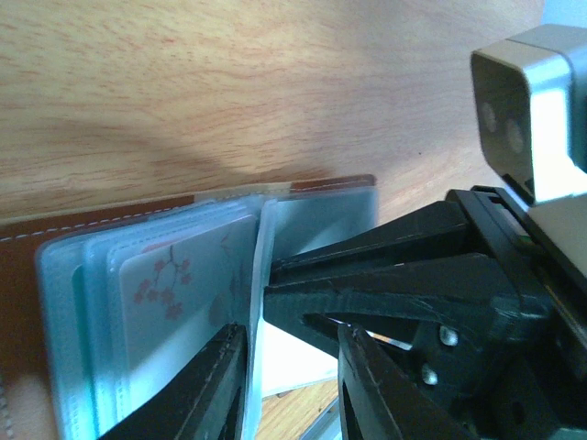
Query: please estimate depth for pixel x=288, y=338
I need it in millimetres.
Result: 152 mm
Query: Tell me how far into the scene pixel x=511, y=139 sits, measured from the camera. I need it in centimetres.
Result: 10.3 cm
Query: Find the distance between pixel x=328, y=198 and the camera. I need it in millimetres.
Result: 165 mm
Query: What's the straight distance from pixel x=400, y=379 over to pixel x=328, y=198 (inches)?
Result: 4.2 in
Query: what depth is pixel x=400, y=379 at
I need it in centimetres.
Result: 6.5 cm
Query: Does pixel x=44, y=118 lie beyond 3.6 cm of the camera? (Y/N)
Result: Y
